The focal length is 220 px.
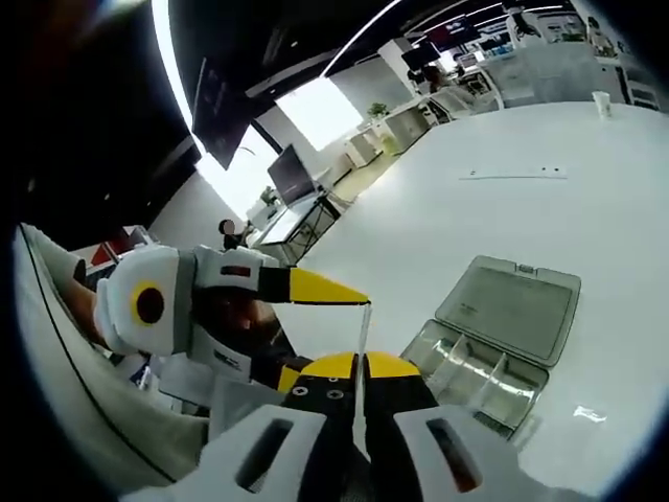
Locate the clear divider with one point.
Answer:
(362, 333)

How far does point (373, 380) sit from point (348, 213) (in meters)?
0.784

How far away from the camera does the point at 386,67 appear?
4.327 meters

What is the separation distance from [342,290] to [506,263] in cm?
24.5

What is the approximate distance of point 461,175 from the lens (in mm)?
514

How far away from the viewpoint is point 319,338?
0.428 meters

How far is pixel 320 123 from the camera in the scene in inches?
168.76

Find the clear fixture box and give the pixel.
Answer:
(476, 369)

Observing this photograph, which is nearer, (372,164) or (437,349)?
(437,349)

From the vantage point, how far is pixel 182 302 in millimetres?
112

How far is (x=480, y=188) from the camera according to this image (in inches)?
16.73

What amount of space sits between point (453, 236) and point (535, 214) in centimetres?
16.8

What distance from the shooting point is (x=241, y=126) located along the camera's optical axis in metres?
0.668

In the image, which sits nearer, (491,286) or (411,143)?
(491,286)

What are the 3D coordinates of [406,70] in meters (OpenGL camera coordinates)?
(1.426, 4.756, -4.096)

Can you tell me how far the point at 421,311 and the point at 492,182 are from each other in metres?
0.339

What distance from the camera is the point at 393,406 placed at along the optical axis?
6.3 cm

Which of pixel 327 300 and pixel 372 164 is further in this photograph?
pixel 372 164

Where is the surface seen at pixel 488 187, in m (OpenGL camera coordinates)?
(0.306, 0.150, -0.407)
